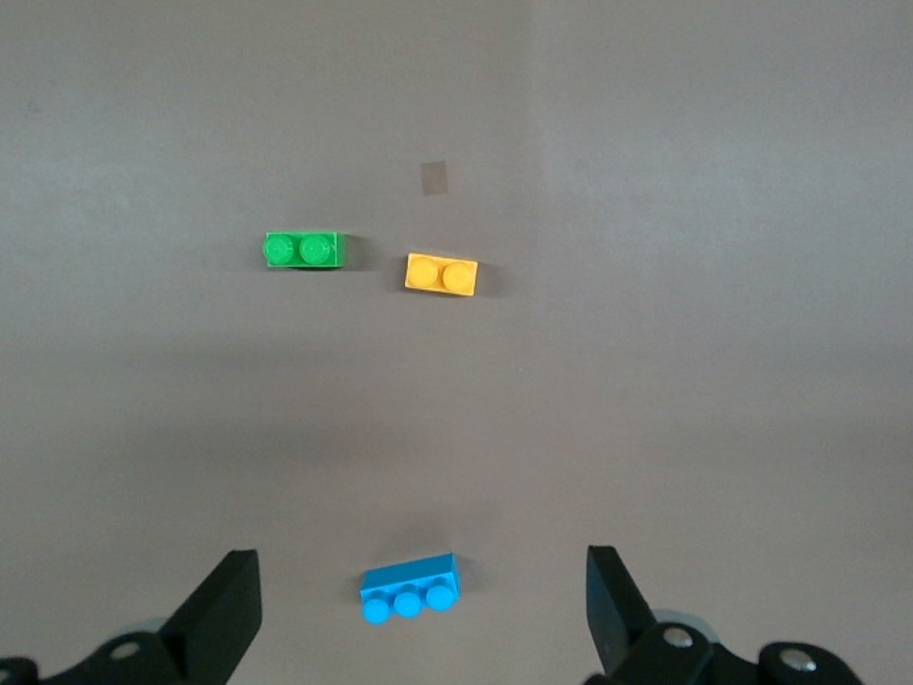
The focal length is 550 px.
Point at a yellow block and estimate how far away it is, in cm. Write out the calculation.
Position in the image: (435, 274)
Edges: (407, 269), (475, 279)
Size in the image = √((475 − 407)² + (279 − 269)²) = 69 px
Real size ≈ 6.0 cm
Depth = focal length × real size ÷ size in the image = 550 × 6.0 ÷ 69 = 47.8 cm
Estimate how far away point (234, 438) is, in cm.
55.6
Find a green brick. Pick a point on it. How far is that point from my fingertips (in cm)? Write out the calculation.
Where the fingertips would meet: pixel (426, 557), depth ≈ 16.4 cm
Green brick: pixel (287, 250), depth ≈ 47.6 cm
Forward = object depth − fingertip depth = 47.6 − 16.4 = 31.2 cm
Right of the fingertips ≈ -13.9 cm
Down from the fingertips ≈ -14.7 cm
Total distance = √(forward² + right² + down²) = √(31.2² + (-13.9)² + (-14.7)²) = 37.2 cm
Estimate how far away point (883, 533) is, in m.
0.575
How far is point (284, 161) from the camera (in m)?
0.515
